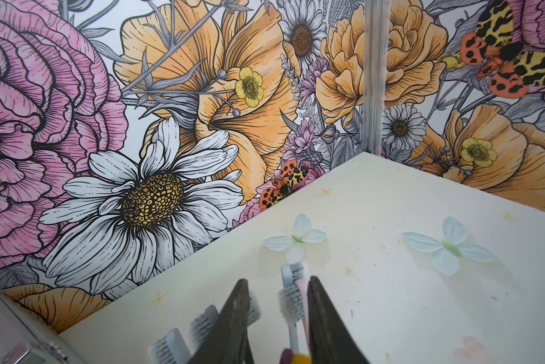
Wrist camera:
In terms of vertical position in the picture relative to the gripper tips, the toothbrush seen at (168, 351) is further down.
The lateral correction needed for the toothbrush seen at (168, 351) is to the left.
